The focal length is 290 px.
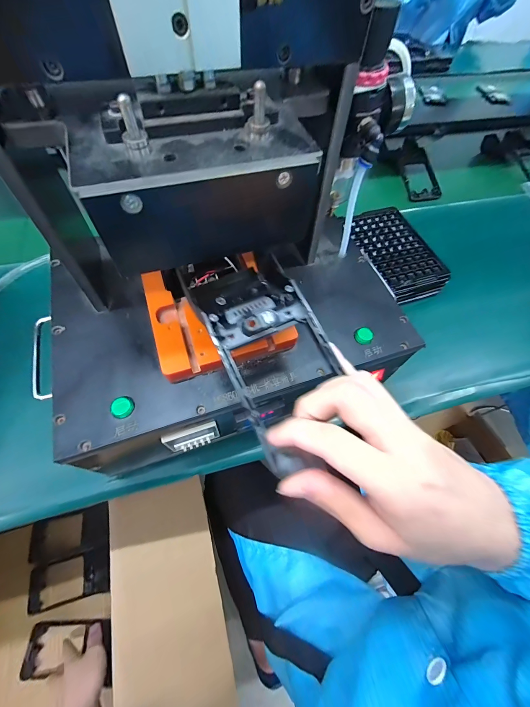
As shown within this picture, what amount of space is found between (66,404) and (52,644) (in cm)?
60.5

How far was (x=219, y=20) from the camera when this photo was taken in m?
0.132

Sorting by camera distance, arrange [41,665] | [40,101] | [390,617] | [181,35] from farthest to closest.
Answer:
1. [41,665]
2. [390,617]
3. [40,101]
4. [181,35]

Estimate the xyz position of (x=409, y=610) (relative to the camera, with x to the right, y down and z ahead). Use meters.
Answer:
(0.144, 0.258, 0.288)

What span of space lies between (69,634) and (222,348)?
685 millimetres

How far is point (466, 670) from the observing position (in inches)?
8.62

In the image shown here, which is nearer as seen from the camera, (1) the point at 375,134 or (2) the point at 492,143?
(1) the point at 375,134

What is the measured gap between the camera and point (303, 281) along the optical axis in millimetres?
305

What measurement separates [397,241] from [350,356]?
28.7 cm

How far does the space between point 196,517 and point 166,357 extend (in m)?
0.552

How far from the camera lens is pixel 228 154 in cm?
15.1

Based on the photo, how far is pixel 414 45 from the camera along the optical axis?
3.659 feet

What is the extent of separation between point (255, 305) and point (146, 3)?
0.504ft

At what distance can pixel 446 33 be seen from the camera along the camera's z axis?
3.972 feet

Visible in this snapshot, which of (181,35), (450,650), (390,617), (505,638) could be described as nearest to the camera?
(181,35)

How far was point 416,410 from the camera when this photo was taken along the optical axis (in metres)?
0.369

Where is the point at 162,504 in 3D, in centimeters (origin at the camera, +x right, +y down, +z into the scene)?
(-21.6, 31.9, 60.8)

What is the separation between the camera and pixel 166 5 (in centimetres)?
12.5

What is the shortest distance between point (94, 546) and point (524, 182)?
1180 mm

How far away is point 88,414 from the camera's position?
226 millimetres

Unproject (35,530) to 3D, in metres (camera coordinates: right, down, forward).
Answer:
(-0.459, 0.355, 0.578)

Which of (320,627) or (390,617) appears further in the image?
(320,627)

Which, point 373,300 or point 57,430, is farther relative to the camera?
point 373,300
